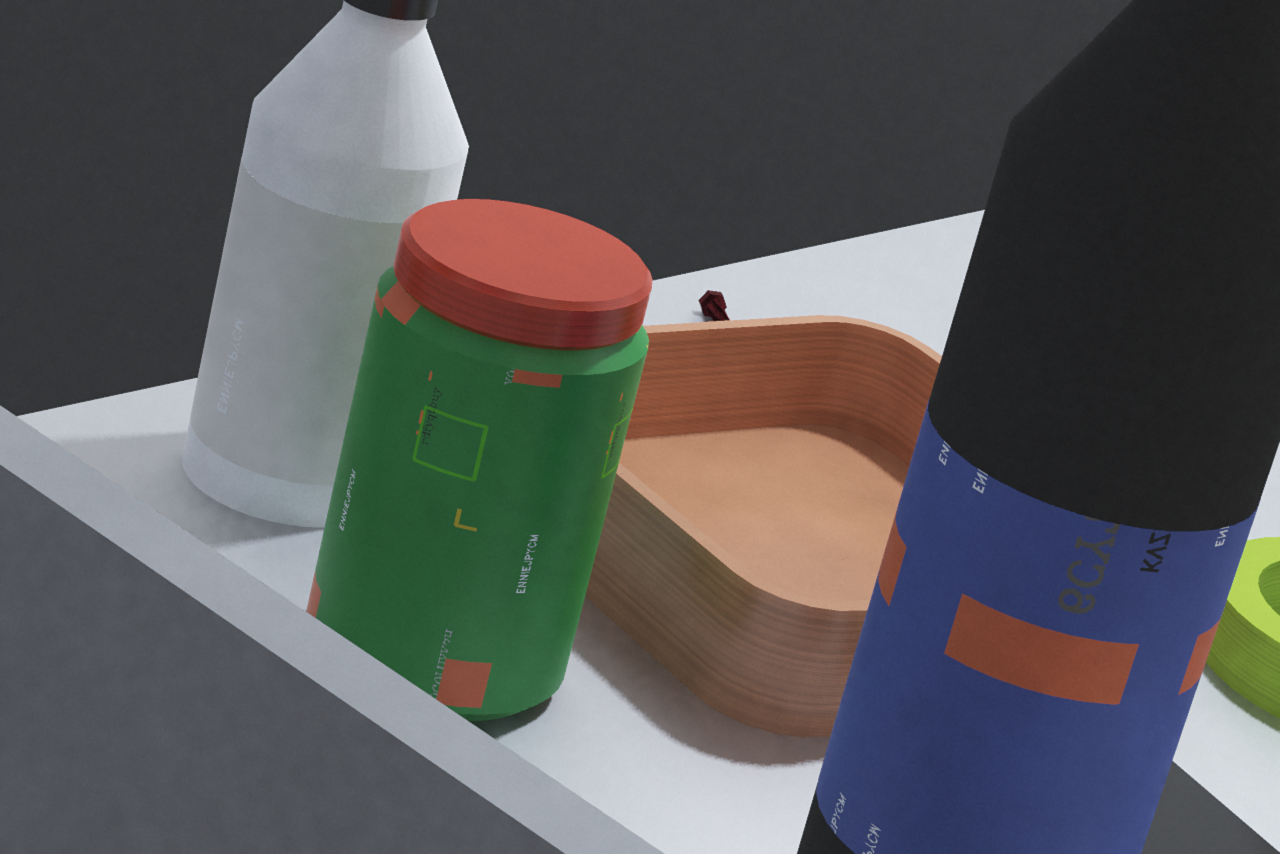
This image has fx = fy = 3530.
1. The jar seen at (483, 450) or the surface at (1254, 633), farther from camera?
the surface at (1254, 633)
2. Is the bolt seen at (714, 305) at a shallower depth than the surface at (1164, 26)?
no
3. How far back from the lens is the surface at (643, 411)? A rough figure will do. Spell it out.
one hundred twenty-two centimetres
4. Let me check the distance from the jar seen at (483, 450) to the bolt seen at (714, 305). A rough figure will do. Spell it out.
thirty-seven centimetres
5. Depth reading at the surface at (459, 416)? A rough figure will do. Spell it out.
ninety-seven centimetres
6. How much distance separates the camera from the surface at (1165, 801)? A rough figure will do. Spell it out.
one hundred six centimetres
